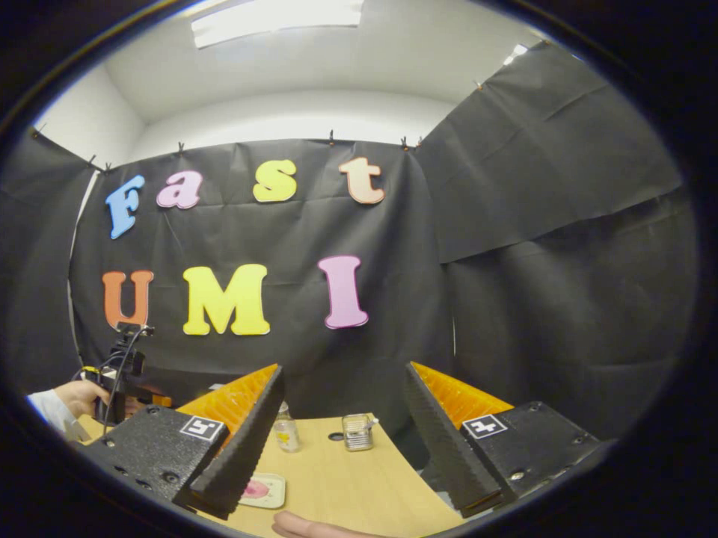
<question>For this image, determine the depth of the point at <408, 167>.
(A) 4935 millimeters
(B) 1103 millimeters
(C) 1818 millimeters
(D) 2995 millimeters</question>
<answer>(B) 1103 millimeters</answer>
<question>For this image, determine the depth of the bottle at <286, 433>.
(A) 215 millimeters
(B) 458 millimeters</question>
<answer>(B) 458 millimeters</answer>
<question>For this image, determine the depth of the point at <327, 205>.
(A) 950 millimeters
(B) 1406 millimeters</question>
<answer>(A) 950 millimeters</answer>
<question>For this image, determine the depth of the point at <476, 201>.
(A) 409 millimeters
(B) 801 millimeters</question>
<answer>(B) 801 millimeters</answer>
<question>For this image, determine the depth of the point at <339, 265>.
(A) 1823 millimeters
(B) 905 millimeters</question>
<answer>(B) 905 millimeters</answer>
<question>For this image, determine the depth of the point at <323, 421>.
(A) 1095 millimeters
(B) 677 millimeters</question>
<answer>(B) 677 millimeters</answer>
